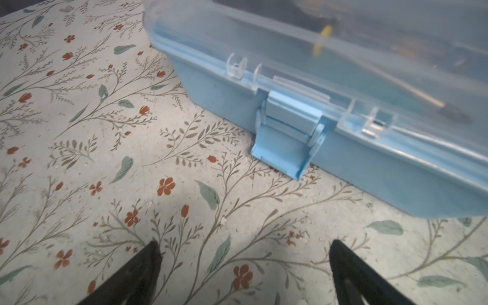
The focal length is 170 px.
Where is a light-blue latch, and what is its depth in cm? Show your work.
Location: (292, 124)
Endpoints: (256, 115), (317, 150)
Apparent span = √((317 - 256)² + (150 - 115)²) = 70 px
Actual span ≈ 4.7 cm
Distance = focal length · actual span / apparent span = 170 · 4.7 / 70 = 11.4 cm
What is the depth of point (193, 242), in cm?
13.8
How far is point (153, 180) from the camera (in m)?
0.161
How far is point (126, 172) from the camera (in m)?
0.166
